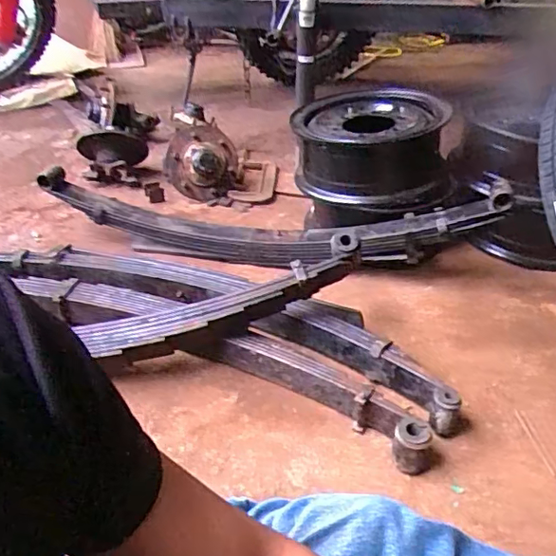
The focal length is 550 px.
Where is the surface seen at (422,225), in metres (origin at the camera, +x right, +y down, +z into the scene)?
(0.344, -0.125, 1.301)

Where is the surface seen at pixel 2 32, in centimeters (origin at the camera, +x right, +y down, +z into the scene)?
(-118.4, -105.4, 235.3)

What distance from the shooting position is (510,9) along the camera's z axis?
160.1cm

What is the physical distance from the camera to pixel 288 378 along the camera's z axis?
1.093 metres

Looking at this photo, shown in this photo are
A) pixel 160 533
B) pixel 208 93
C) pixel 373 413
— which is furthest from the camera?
pixel 208 93

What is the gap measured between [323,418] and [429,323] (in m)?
0.385

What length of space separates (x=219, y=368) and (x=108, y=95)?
1316mm

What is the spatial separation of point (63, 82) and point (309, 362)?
219.1 centimetres

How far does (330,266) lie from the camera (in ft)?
3.658

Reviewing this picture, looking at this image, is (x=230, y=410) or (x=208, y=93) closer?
(x=230, y=410)

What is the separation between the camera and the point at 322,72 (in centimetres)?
272.2

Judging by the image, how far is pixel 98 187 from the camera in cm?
183.2

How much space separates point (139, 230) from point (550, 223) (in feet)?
3.359

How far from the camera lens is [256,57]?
8.102 ft

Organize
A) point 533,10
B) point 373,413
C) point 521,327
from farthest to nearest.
1. point 533,10
2. point 521,327
3. point 373,413

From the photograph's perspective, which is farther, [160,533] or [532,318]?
[532,318]

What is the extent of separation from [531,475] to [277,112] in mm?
1883

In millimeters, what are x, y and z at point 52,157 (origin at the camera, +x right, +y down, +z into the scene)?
(-807, -430, 1962)

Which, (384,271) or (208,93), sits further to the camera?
(208,93)

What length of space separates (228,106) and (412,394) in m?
1.828

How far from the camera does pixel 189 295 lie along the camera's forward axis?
4.121 feet

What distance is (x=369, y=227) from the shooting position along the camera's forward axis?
137.1cm

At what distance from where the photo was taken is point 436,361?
1.173 meters
